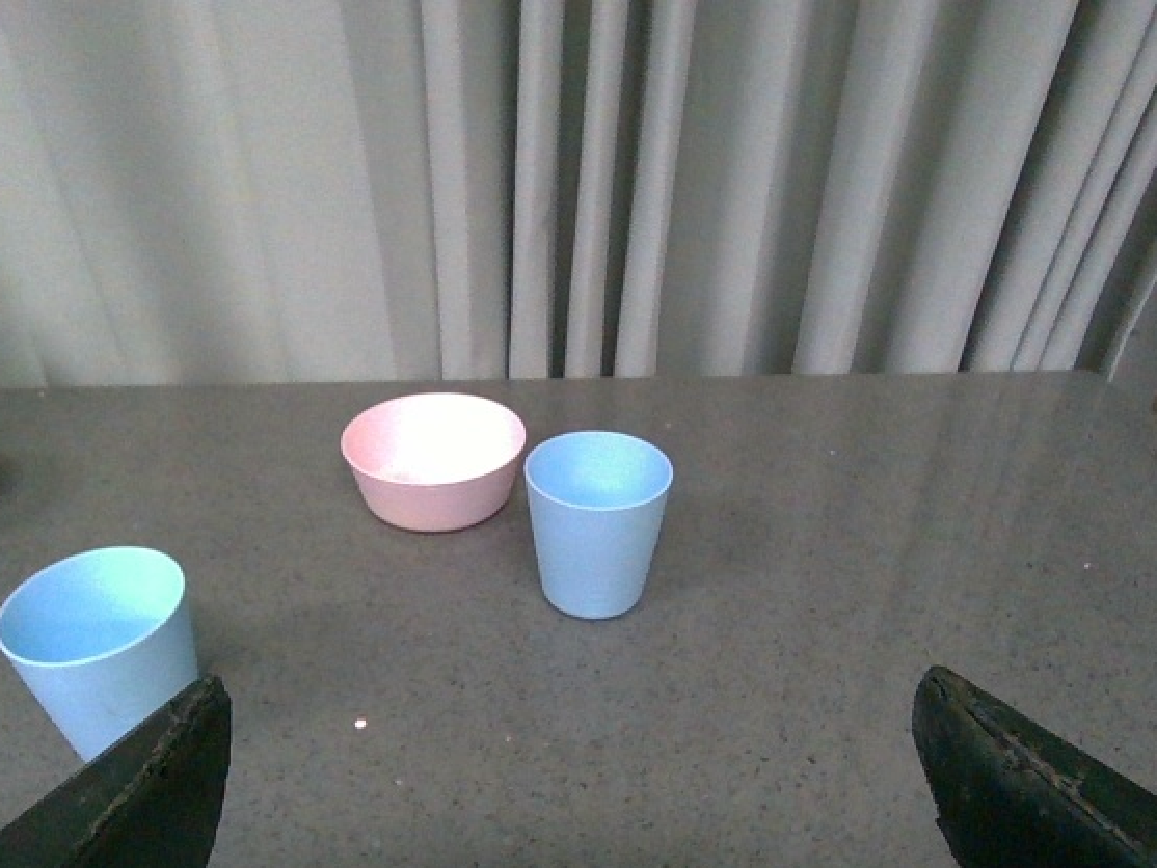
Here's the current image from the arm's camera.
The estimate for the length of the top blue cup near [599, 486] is 10.2 cm.
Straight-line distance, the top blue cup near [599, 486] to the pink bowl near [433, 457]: 16.6 cm.
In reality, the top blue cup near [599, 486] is 6.4 cm wide.
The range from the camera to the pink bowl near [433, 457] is 59.5 cm.
